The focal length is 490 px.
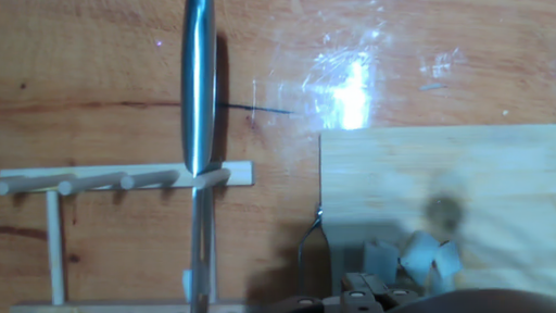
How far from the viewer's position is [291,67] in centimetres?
41.1

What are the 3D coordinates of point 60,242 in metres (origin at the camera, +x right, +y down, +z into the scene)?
(-0.187, 0.074, 0.422)

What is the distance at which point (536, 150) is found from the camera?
379 millimetres

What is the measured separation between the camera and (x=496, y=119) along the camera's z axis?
1.304ft

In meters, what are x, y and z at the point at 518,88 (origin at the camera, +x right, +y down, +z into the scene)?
(0.192, -0.054, 0.396)

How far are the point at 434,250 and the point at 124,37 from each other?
0.307 m

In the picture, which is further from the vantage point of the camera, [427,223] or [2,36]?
[2,36]

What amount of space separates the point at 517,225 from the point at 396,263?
0.321 feet

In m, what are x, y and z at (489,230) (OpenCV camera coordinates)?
(0.164, 0.058, 0.382)

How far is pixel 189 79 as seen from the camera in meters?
0.318

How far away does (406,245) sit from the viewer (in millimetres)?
383

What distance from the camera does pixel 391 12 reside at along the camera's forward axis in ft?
1.329

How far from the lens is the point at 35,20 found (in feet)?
1.405

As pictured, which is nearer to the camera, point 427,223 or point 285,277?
point 427,223

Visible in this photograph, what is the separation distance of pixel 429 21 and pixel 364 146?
0.379ft

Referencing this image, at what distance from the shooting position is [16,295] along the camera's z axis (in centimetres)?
43.1

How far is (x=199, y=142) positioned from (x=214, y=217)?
0.358 ft

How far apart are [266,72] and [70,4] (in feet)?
0.586

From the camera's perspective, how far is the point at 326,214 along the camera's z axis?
0.391 m

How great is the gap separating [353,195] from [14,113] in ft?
0.982

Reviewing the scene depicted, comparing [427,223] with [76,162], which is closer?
[427,223]
